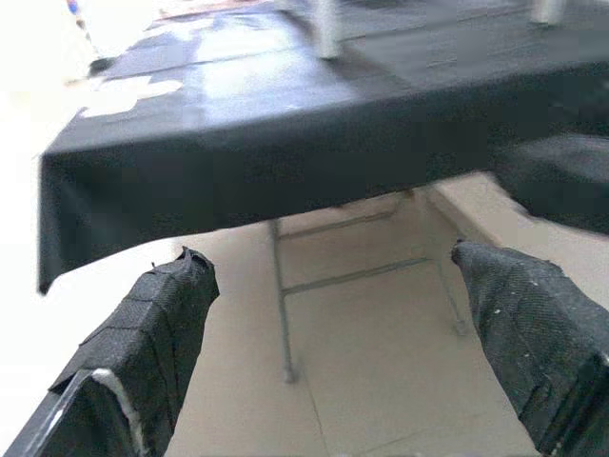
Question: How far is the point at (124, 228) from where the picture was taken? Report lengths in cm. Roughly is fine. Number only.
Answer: 40

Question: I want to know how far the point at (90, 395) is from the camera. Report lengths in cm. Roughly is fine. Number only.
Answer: 6

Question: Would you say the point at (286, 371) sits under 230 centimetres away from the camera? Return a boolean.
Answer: true

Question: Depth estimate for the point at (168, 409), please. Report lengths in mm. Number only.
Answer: 75

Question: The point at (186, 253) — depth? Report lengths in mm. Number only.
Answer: 103

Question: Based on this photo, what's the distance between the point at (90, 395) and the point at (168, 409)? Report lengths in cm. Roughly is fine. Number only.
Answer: 2

